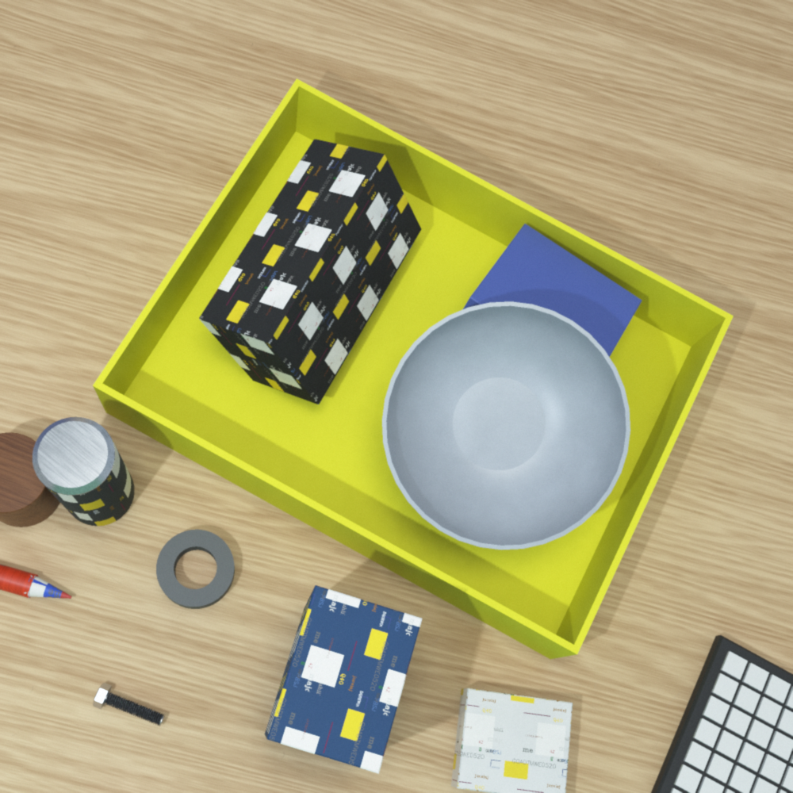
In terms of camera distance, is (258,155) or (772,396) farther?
(772,396)

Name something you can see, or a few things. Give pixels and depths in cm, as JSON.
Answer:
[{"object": "can", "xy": [84, 470], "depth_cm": 71.5}]

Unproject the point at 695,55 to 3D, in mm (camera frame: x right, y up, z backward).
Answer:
(282, 321, -1027)

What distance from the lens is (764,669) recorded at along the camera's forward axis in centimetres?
85.8

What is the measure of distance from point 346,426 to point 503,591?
0.595 ft

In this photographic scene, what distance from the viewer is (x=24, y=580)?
803mm

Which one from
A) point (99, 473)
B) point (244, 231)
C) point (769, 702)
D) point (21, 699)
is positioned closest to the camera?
point (99, 473)

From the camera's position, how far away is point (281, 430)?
0.874 meters

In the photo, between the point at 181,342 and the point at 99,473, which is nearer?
the point at 99,473

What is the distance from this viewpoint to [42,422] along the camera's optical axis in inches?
33.65

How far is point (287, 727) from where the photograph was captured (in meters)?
0.660

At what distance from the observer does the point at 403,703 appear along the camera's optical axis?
0.830m

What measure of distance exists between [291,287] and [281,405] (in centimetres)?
12.5

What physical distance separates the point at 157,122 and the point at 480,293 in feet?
1.087

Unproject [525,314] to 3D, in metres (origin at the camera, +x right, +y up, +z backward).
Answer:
(0.094, 0.060, -0.792)

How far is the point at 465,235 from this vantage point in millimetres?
942

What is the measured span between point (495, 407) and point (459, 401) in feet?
0.090

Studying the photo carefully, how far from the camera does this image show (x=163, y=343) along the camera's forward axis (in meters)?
0.881
